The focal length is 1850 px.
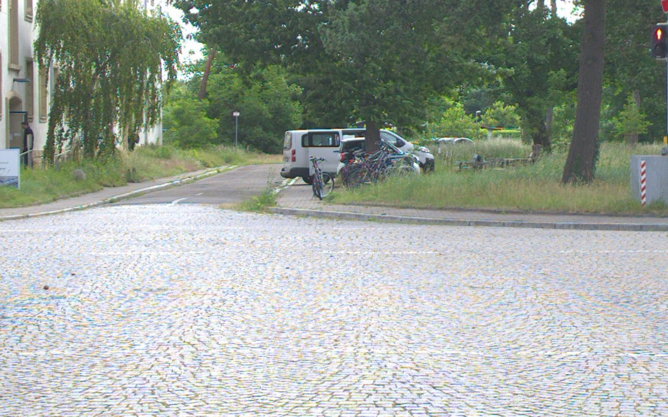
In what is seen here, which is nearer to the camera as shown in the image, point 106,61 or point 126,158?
point 126,158

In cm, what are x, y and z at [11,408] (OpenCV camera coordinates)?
(-178, 110, 1027)

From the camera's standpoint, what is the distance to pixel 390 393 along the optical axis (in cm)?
1072

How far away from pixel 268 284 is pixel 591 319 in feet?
13.5

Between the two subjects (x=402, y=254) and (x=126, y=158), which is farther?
(x=126, y=158)

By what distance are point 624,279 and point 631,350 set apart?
6.37 meters

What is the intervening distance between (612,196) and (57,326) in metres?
21.5

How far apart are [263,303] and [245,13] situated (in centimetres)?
3793

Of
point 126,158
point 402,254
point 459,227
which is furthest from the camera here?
point 126,158

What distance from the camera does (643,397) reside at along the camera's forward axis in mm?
10811

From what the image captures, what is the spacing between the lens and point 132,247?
24406 mm

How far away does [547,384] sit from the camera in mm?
11200

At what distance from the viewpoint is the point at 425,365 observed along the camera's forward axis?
1199cm

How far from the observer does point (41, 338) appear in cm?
1377

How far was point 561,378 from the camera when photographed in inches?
451

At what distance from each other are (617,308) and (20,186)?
28.5 metres

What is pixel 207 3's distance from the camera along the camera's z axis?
5361cm

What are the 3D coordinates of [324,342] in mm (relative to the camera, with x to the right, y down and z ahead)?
(-72, 949, 13213)

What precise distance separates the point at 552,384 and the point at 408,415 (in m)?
1.50

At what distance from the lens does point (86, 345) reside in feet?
43.4

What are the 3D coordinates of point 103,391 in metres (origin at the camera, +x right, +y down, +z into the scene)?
(-1.36, 1.07, 10.92)

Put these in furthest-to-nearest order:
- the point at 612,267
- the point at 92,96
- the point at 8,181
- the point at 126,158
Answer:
the point at 92,96 > the point at 126,158 > the point at 8,181 > the point at 612,267

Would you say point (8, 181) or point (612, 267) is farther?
point (8, 181)
